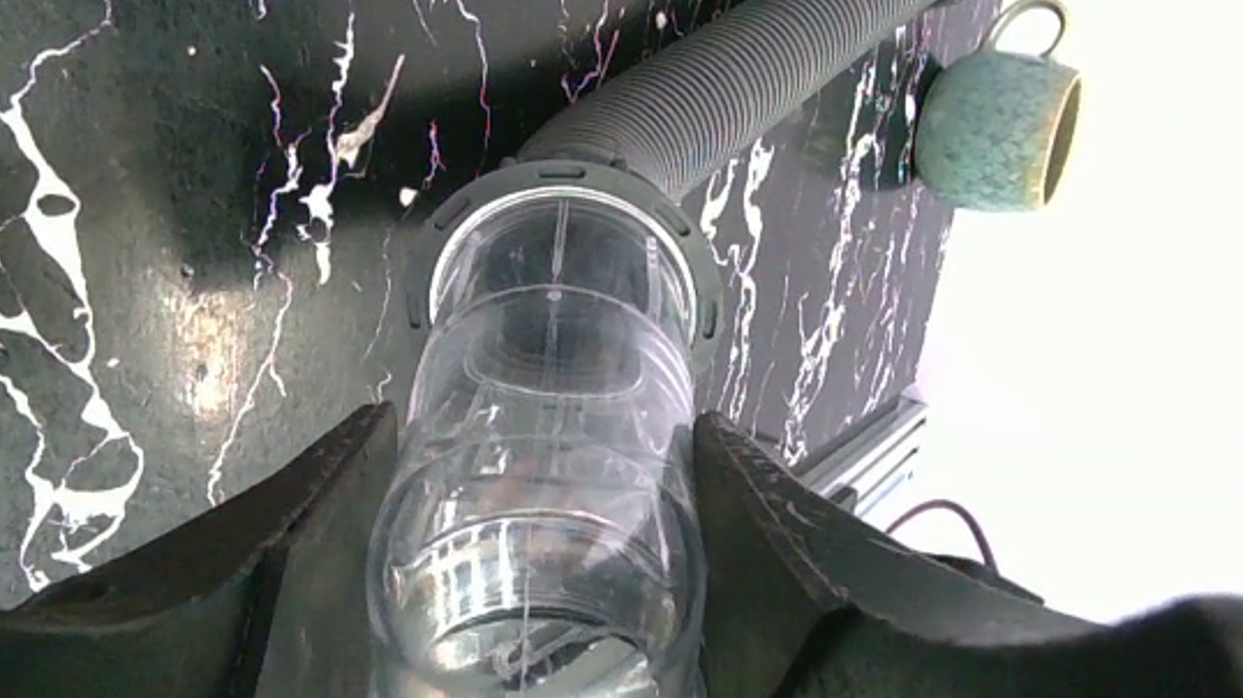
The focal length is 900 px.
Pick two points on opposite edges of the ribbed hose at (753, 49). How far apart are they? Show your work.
Actual size ≈ 4.2 cm
Endpoints: (729, 11), (792, 111)
Apparent size = √((792 - 729)² + (111 - 11)²) = 118 px
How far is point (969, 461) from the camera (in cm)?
83.2
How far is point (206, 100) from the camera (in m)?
0.20
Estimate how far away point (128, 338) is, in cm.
20.0
